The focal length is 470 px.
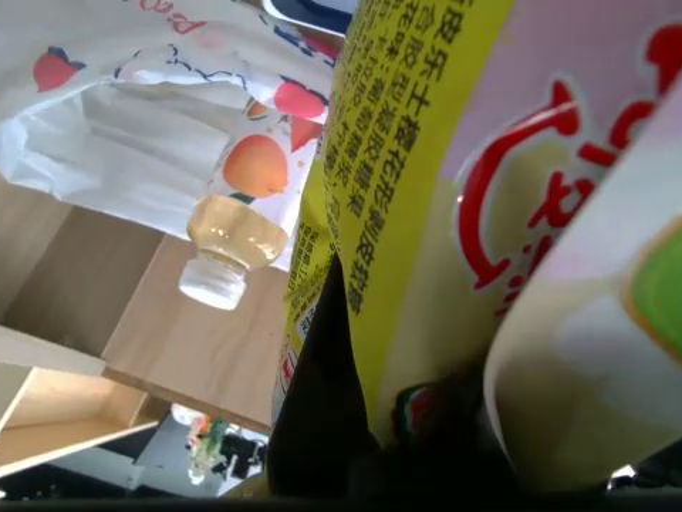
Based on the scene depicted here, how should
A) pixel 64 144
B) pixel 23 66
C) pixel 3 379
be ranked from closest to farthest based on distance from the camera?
pixel 23 66, pixel 64 144, pixel 3 379

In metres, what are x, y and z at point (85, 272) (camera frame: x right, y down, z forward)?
(-0.380, 0.025, 0.713)

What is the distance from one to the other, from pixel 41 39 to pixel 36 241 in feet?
1.68

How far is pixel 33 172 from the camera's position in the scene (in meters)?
0.35

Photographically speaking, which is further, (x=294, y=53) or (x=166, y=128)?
(x=166, y=128)

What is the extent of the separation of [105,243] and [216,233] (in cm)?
52.7

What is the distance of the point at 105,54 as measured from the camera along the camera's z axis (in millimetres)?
243

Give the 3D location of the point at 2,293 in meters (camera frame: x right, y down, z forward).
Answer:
(-0.459, 0.051, 0.653)

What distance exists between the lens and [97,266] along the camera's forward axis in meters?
0.72

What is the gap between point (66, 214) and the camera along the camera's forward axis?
72.4 centimetres

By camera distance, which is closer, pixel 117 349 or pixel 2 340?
pixel 2 340

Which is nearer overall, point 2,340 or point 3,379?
point 2,340

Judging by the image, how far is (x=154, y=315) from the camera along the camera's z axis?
74.0cm

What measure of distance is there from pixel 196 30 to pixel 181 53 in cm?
1.9

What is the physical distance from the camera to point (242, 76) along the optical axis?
23.7 centimetres

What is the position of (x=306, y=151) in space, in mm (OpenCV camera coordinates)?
(-23, -71, 317)

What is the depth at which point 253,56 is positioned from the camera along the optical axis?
247mm

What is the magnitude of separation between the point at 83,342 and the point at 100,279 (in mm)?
94

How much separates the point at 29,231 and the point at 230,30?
54.7cm

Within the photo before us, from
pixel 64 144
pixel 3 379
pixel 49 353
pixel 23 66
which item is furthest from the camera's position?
pixel 3 379

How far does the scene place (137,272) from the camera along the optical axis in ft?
2.40

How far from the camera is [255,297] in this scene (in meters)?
0.78

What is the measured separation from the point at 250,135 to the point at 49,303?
552 millimetres
